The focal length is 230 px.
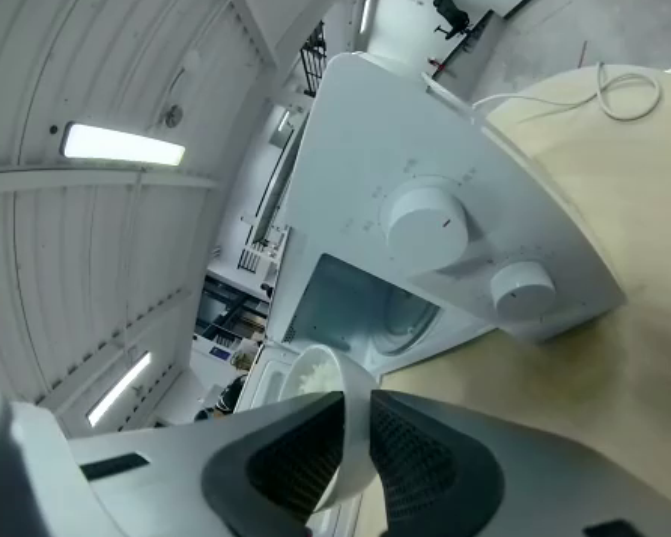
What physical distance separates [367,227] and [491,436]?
105mm

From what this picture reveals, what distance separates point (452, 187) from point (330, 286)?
18.18 inches

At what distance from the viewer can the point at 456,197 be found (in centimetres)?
9.0

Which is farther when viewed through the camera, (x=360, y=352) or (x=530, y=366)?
(x=360, y=352)

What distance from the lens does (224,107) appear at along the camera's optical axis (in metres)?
2.51

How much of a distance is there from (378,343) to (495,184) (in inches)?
15.17

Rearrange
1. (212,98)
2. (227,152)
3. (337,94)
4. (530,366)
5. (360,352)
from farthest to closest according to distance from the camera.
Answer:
(227,152)
(212,98)
(360,352)
(530,366)
(337,94)

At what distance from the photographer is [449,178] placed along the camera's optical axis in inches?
3.36

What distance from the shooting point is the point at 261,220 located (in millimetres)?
2875

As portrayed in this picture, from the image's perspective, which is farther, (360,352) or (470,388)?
(360,352)

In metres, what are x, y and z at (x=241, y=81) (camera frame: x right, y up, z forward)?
(-1.304, 2.480, 2.480)

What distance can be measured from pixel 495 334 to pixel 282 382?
35.1 cm

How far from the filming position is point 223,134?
2822mm

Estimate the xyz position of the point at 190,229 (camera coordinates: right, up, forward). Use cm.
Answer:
(-220.2, 59.6, 317.2)

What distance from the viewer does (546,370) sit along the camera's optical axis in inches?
5.76

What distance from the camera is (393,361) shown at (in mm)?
354

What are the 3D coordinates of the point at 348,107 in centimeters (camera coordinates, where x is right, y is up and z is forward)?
(0.4, 6.1, 7.6)

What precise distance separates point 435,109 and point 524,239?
79mm

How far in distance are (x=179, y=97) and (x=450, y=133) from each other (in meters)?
2.83

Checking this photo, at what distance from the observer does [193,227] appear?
3.23m

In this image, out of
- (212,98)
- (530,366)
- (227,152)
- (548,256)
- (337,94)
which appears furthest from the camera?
(227,152)

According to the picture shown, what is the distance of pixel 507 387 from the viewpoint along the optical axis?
0.18 metres

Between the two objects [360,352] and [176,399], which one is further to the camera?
[176,399]
